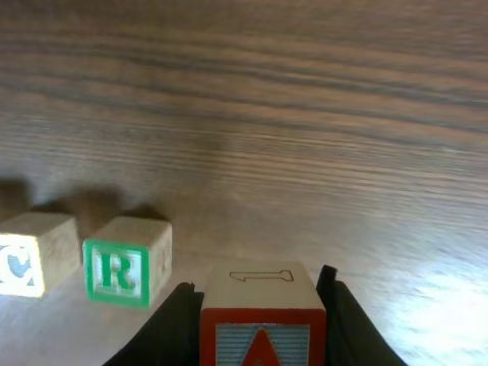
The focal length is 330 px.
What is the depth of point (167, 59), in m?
0.151
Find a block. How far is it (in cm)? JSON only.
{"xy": [28, 248], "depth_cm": 14.8}
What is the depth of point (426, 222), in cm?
15.3
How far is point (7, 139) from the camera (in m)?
0.170
